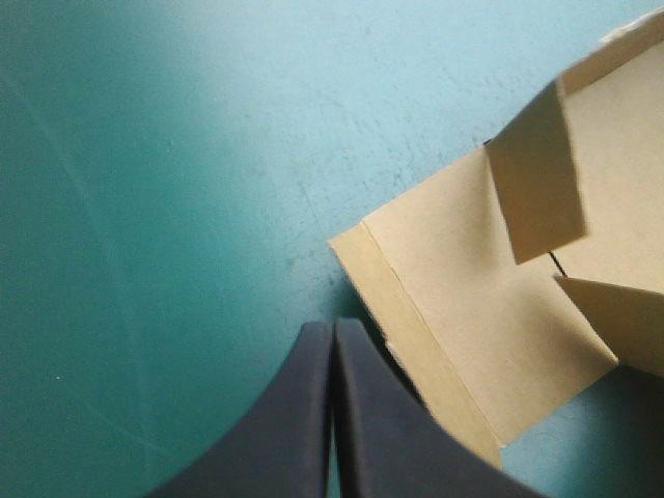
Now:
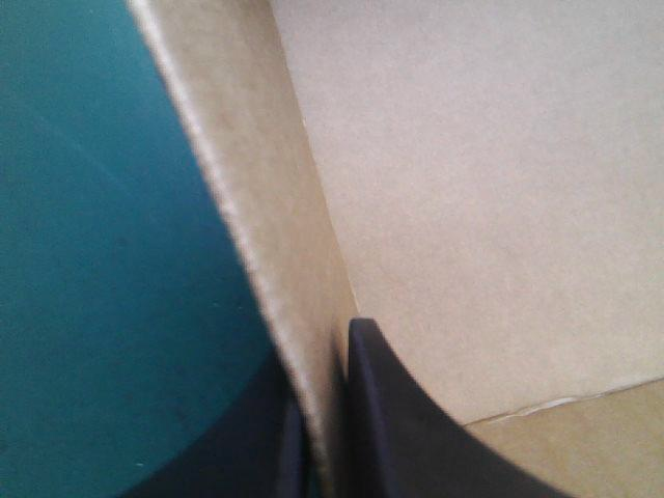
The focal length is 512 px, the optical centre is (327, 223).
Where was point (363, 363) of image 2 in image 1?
on the gripper
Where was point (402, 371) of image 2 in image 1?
on the gripper
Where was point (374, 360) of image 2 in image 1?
on the gripper
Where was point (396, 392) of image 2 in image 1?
on the gripper
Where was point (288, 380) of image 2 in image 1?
on the gripper
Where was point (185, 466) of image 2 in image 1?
on the gripper
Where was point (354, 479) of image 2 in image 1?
on the gripper
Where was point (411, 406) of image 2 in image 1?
on the gripper
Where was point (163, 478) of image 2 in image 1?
on the gripper
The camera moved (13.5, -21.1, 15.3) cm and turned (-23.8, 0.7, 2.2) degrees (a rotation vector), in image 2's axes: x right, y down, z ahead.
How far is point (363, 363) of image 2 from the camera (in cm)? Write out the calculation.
Same point in image 1: it moves with the camera, so can't triangulate
Depth by eye ≈ 9.4 cm
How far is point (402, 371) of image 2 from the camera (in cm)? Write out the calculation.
Same point in image 1: it moves with the camera, so can't triangulate
Depth by eye ≈ 9.1 cm
